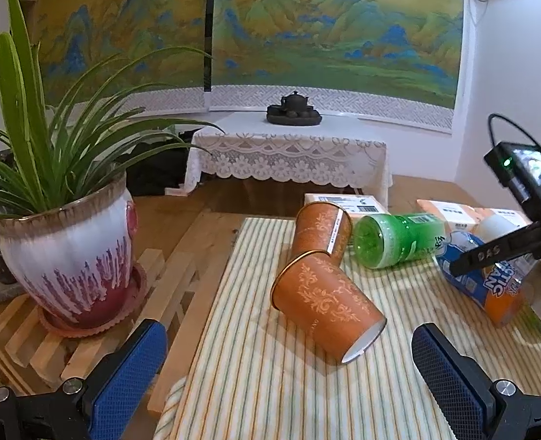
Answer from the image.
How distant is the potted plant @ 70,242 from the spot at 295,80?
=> 1.615 metres
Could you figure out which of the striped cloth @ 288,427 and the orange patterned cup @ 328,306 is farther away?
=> the orange patterned cup
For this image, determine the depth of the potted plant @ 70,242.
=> 0.210 metres
